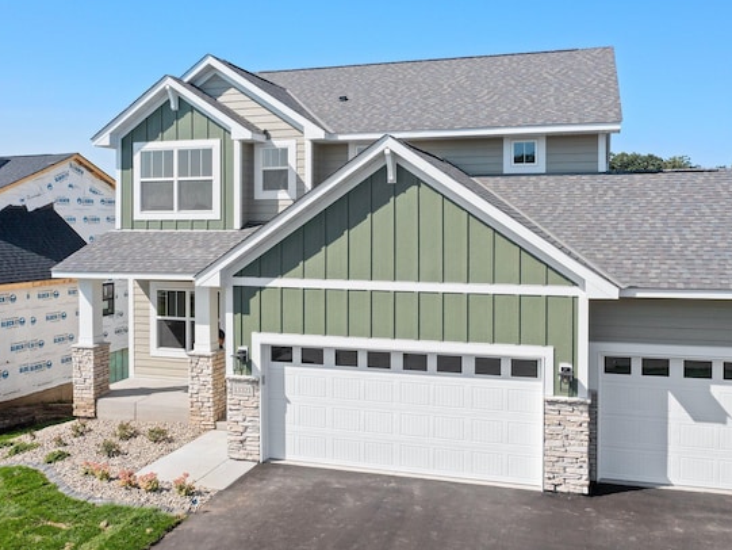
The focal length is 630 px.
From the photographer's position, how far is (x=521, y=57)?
60.2 ft

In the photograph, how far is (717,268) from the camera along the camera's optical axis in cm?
1025

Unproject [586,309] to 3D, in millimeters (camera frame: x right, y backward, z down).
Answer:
(3536, -10029, 552)

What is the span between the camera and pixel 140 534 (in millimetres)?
8890

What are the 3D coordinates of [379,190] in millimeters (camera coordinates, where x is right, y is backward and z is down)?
(238, -11025, -1472)

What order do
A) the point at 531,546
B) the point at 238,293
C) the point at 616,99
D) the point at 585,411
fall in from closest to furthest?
the point at 531,546
the point at 585,411
the point at 238,293
the point at 616,99

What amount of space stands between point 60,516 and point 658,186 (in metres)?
12.6

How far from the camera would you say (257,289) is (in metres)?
11.8

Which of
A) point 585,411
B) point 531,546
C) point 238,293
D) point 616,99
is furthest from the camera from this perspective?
point 616,99

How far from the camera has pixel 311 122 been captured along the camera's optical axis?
1527cm

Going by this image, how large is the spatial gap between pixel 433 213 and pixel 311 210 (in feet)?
7.14

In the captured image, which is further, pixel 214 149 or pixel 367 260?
pixel 214 149

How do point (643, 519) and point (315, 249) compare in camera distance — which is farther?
point (315, 249)

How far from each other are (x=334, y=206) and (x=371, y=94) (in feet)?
25.0

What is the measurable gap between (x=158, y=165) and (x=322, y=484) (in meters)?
9.01

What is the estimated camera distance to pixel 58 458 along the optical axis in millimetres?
12109

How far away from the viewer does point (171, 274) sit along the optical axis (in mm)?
13729

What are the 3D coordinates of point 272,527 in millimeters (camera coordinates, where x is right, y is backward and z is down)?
(-1347, -9214, 3650)

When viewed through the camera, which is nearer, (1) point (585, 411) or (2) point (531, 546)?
(2) point (531, 546)

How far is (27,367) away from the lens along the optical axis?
18.3m

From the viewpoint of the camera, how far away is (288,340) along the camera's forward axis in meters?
11.6

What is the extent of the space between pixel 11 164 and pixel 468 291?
18970mm

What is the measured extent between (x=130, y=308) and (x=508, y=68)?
12298 mm
